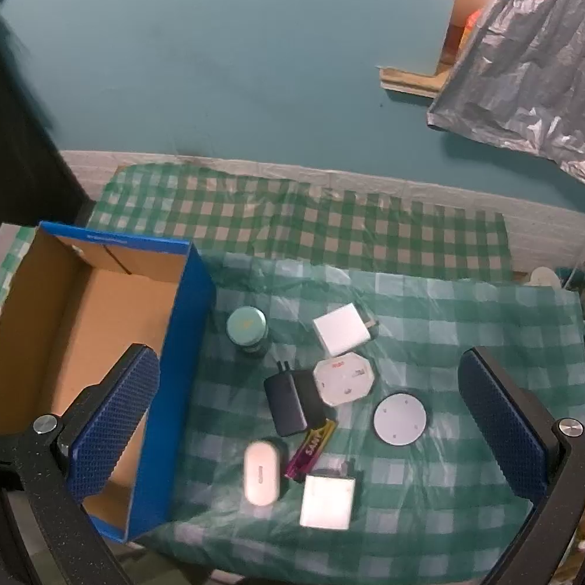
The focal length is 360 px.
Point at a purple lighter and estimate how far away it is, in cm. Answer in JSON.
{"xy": [312, 448], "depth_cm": 33.8}
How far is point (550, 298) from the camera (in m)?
0.42
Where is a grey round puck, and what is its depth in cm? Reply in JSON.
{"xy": [400, 419], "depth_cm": 33.7}
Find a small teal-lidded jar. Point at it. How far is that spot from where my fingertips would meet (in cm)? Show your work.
Where the fingertips would meet: at (311, 346), depth ≈ 12.9 cm
Small teal-lidded jar: at (248, 332), depth ≈ 35.3 cm
Ahead = object depth - fingertip depth = 35.3 - 12.9 = 22.4 cm
Right of the fingertips ≈ -6.2 cm
Down from the fingertips ≈ 4.9 cm
Straight-line distance = √(ahead² + right² + down²) = √(22.4² + (-6.2)² + 4.9²) = 23.8 cm
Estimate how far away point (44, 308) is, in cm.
37.6
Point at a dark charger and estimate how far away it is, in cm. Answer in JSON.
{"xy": [287, 402], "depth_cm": 33.3}
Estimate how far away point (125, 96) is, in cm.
76.6
